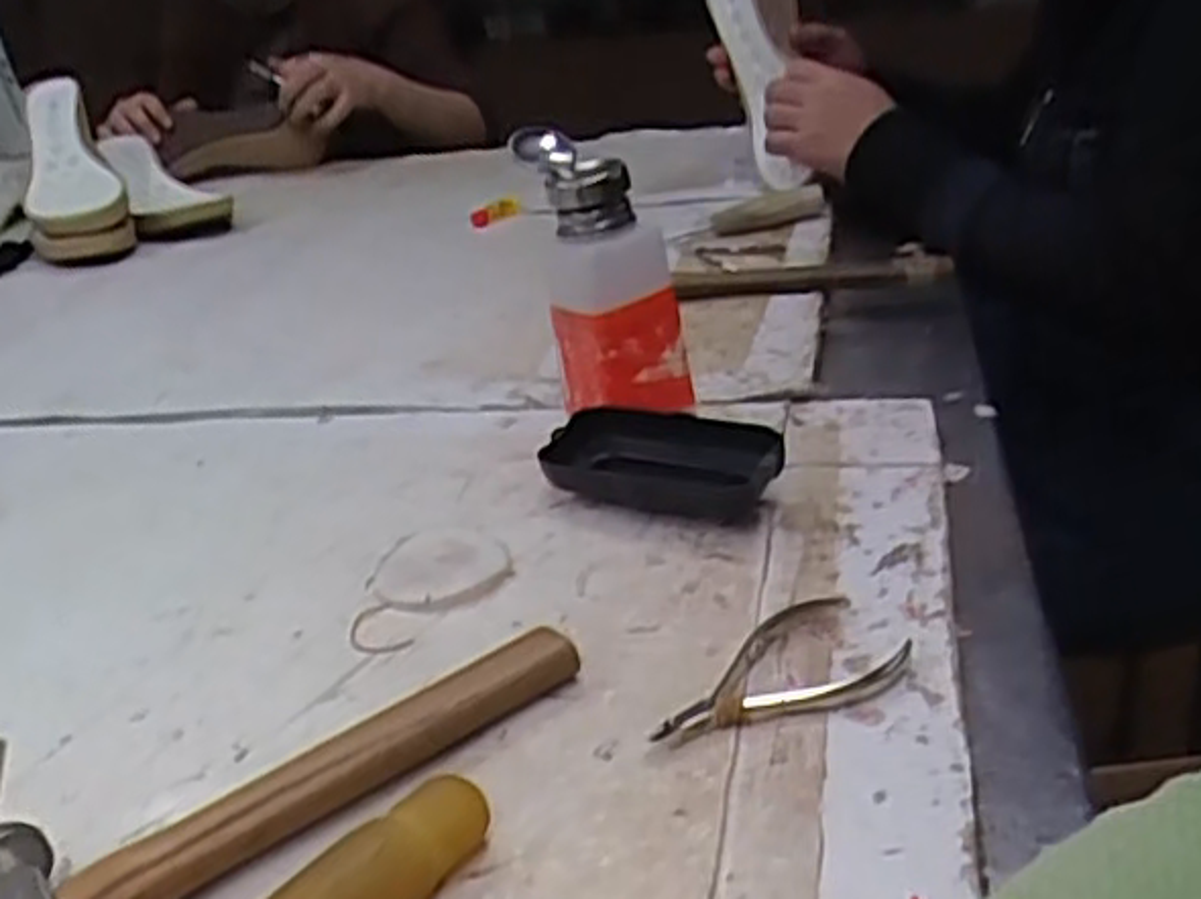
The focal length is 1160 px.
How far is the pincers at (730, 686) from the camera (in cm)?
40.8
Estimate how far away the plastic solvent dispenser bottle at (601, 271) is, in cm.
58.8
